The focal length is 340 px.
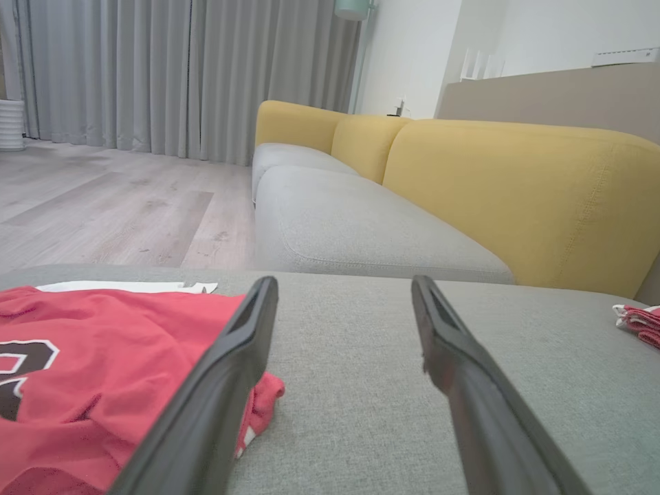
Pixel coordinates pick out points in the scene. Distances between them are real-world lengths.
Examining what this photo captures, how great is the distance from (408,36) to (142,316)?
2583 mm

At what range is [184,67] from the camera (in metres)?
3.12

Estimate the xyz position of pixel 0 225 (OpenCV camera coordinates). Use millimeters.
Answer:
(-1263, -86, 1285)

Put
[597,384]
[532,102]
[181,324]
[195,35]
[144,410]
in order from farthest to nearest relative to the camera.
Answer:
[195,35] → [532,102] → [597,384] → [181,324] → [144,410]

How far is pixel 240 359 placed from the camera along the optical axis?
7.4cm

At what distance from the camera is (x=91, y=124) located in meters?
3.10

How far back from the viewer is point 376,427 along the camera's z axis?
0.737ft

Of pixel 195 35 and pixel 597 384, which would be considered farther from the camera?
pixel 195 35

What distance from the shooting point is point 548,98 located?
1139 mm

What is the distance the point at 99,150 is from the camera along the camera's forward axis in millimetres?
2980

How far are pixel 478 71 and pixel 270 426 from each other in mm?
2027

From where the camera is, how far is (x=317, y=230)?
28.39 inches

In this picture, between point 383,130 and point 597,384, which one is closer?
point 597,384

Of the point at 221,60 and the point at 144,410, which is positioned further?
the point at 221,60

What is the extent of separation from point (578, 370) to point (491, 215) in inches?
26.27

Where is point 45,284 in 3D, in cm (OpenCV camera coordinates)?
(-29.9, 3.9, 35.2)

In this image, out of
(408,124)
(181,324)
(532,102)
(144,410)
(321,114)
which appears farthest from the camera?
(321,114)

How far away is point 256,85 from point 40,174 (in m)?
1.99

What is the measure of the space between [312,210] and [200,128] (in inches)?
115.95

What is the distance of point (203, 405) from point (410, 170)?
1459 mm

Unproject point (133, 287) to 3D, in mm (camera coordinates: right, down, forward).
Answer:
(-195, 40, 337)

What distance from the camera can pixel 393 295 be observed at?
0.42m

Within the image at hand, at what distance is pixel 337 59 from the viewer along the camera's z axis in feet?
11.06
